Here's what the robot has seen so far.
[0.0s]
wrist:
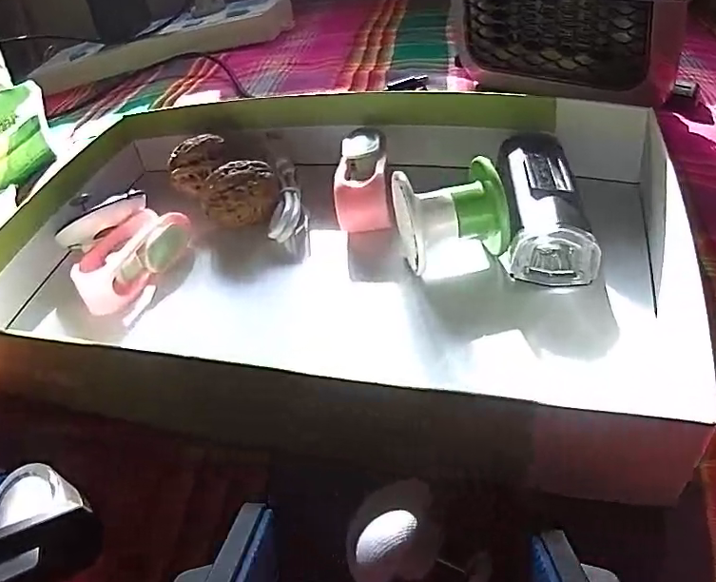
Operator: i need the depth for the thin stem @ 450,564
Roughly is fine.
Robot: Maybe 0.11 m.
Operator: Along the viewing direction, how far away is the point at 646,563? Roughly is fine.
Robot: Its depth is about 0.11 m.
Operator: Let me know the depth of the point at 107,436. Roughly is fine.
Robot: That's 0.16 m.
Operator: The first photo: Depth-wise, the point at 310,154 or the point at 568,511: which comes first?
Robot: The point at 568,511 is nearer the lens.
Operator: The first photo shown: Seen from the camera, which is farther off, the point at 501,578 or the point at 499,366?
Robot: The more distant is the point at 499,366.
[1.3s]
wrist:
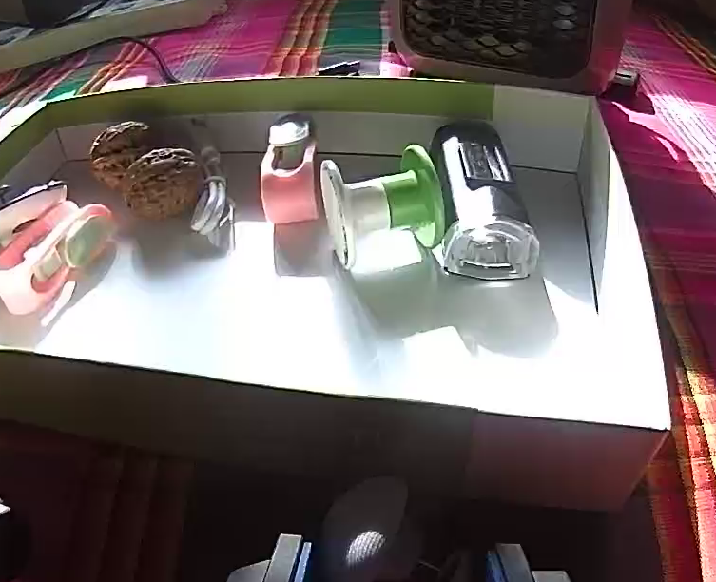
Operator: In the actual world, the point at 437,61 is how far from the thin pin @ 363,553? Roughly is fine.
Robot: Roughly 0.24 m.
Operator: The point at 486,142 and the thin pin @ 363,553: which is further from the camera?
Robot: That would be the point at 486,142.
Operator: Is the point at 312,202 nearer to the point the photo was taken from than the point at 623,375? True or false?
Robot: False.
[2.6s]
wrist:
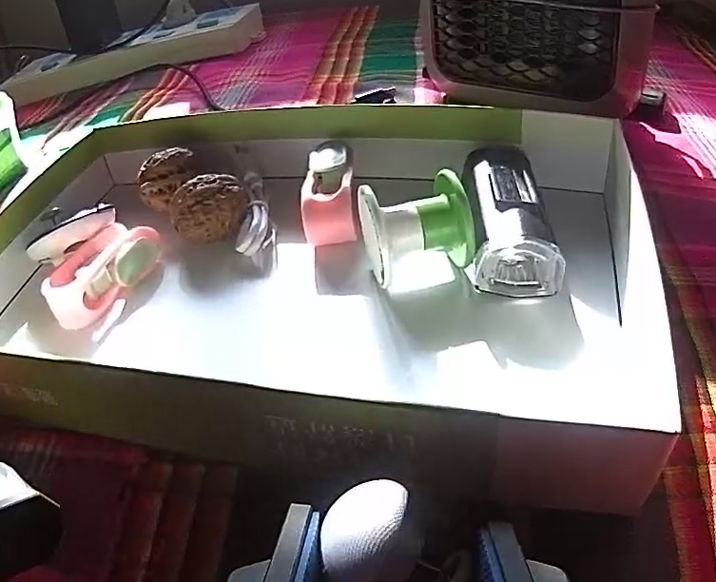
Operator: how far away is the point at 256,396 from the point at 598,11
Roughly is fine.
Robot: Somewhere around 0.22 m.
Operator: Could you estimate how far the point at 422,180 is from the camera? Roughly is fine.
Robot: Close to 0.24 m.
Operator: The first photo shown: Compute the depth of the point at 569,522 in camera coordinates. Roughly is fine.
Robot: Roughly 0.12 m from the viewpoint.
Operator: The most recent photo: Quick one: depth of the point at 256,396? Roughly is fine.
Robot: It's about 0.12 m away.
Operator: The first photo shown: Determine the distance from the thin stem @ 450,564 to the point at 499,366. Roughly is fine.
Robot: About 0.06 m, straight-line.
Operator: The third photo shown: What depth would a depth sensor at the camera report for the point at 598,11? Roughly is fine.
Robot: 0.23 m.
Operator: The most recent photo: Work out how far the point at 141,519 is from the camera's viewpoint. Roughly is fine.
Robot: Estimated at 0.14 m.
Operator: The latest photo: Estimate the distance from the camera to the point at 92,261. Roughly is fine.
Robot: It's roughly 0.21 m from the lens.
